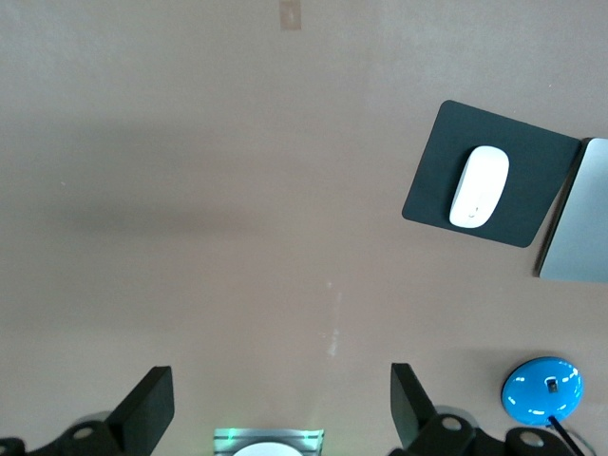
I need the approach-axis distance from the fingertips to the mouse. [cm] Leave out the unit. 31.2
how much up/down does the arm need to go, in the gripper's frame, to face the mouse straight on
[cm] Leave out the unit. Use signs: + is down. -10.0
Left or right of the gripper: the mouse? right
